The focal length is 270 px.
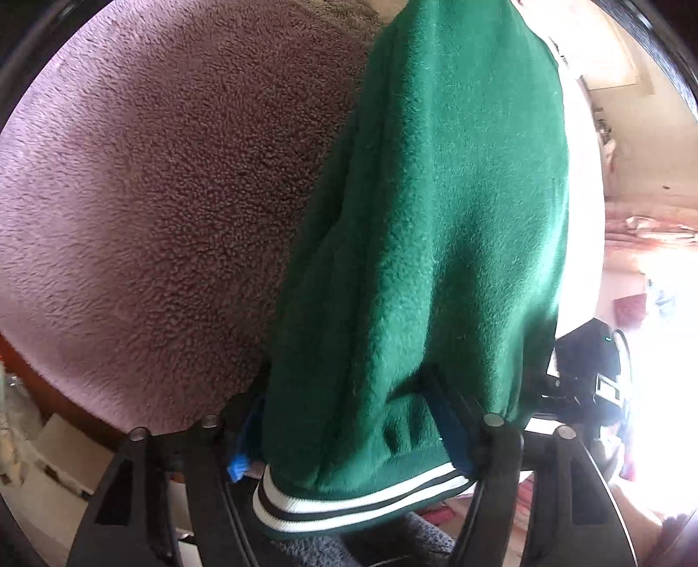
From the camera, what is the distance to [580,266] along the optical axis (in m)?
0.314
